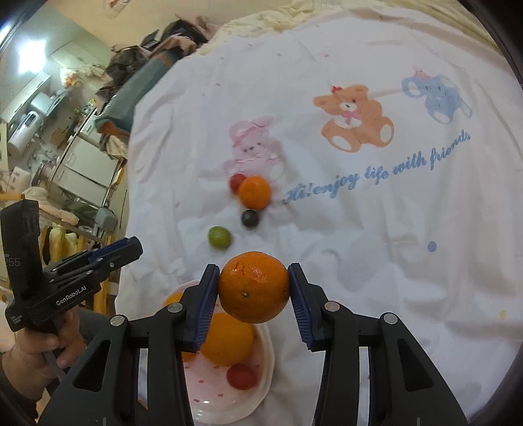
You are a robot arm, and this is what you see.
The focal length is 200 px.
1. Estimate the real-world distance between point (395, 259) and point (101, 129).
684 mm
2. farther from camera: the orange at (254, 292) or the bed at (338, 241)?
the bed
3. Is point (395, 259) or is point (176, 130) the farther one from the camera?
point (176, 130)
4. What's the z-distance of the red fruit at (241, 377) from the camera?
162 mm
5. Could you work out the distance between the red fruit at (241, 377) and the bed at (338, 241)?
179 mm
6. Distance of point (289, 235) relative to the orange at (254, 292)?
144 mm
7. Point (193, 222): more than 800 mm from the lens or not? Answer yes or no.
no
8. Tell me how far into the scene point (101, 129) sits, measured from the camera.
408 mm
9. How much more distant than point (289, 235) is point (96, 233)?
1482 mm
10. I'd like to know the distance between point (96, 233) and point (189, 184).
2128 mm
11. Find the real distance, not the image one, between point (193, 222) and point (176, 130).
286 mm
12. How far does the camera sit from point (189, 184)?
345 mm
